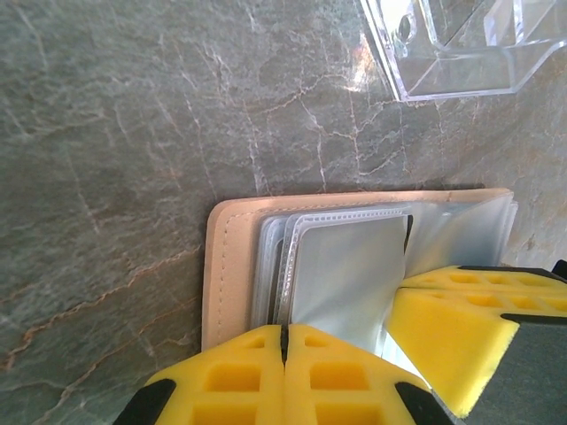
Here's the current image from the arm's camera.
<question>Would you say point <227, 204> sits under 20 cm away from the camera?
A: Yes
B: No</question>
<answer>A</answer>
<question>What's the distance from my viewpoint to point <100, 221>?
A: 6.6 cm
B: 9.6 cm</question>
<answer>A</answer>
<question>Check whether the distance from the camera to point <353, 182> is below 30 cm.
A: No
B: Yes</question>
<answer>B</answer>
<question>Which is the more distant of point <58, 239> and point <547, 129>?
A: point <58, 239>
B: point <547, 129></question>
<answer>B</answer>
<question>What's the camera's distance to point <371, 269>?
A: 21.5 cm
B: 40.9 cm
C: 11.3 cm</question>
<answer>C</answer>
